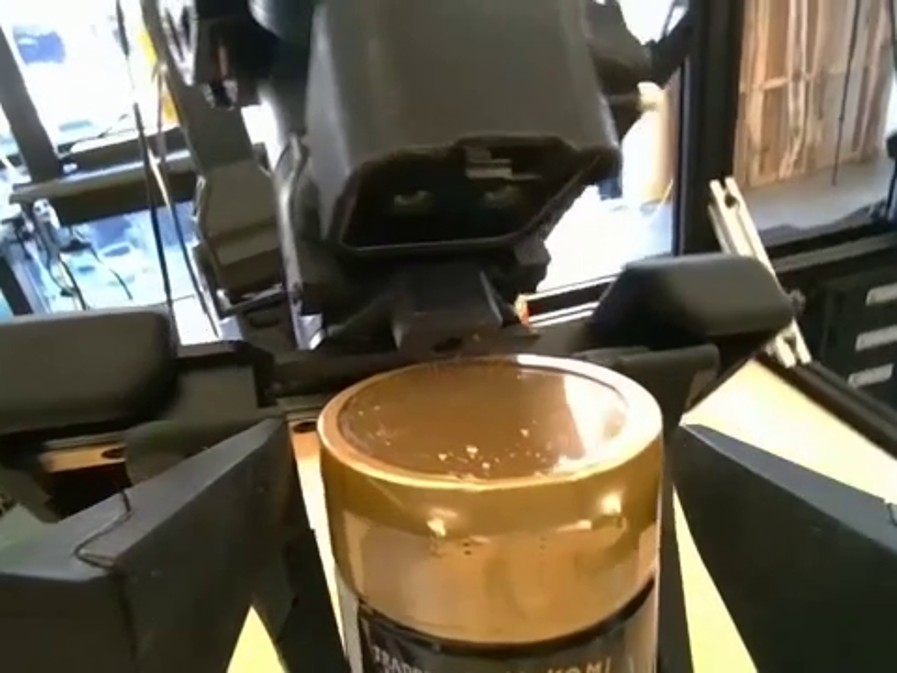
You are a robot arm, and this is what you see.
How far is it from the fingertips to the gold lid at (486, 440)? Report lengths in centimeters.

2.2 cm.

